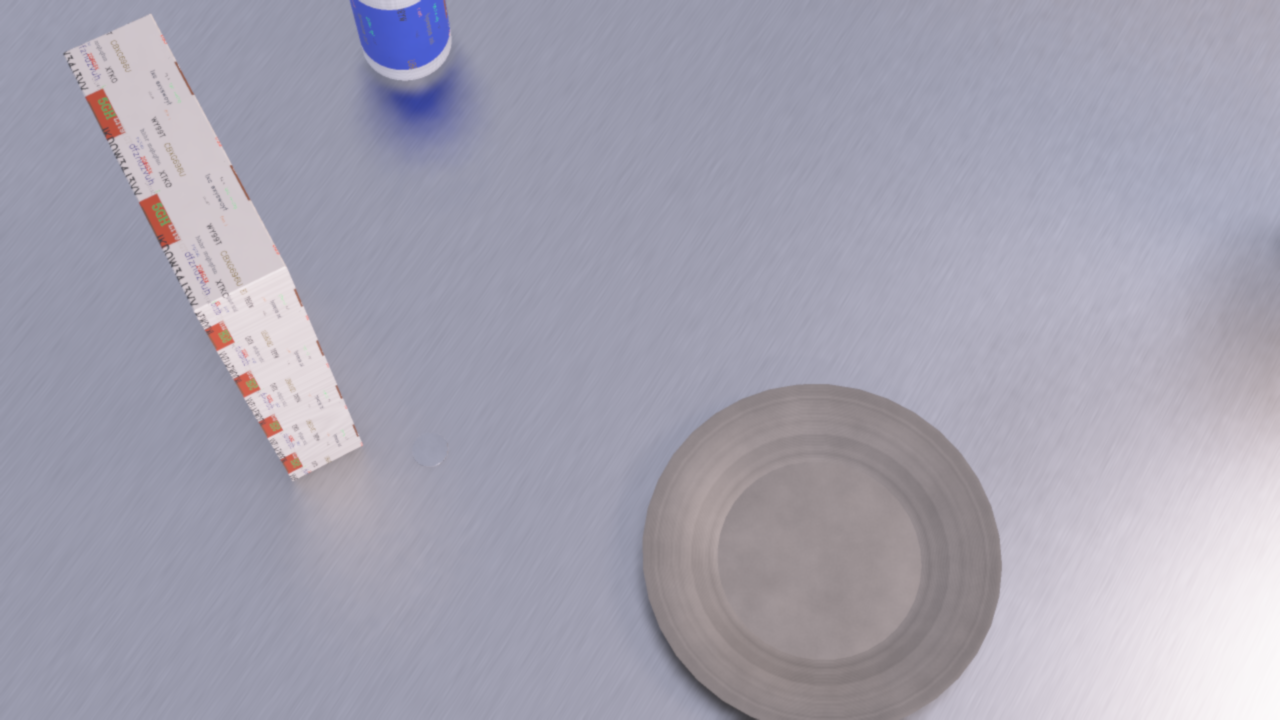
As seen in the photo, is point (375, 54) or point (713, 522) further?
point (375, 54)

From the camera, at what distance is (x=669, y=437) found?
1.20 m

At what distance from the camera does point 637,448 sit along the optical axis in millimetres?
1199

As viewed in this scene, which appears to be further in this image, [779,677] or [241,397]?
[241,397]

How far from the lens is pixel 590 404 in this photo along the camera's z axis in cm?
121.1

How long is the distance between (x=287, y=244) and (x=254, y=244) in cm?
33.4

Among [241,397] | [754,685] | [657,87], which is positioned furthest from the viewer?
[657,87]

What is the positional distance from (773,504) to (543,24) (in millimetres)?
421

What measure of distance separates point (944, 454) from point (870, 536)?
3.01 inches

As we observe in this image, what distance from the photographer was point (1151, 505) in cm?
118.9

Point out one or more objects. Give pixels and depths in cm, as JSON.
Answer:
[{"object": "plate", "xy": [822, 556], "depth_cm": 116.8}]

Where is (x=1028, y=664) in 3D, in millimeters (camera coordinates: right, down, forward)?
(260, 204, 1147)

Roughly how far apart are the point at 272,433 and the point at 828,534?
380mm

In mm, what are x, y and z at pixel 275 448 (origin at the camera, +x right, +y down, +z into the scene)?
(-239, 58, 1122)

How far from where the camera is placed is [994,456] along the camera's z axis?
3.938 feet

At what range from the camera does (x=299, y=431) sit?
3.670 feet

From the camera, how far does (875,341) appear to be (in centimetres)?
123.1

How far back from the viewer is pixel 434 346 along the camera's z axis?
1.23 metres
